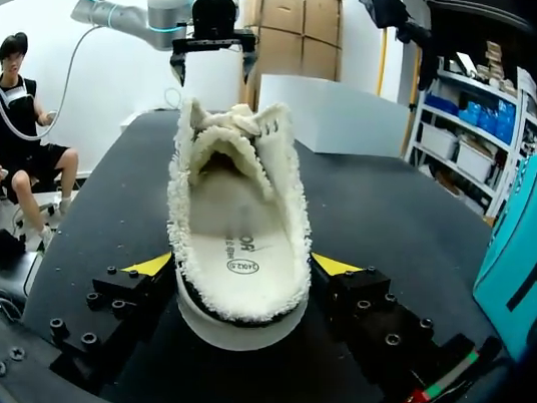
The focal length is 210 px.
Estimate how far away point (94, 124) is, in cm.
127.7
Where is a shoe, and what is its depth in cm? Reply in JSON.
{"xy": [240, 227], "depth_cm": 14.0}
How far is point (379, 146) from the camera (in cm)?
42.3
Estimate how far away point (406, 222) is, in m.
0.205
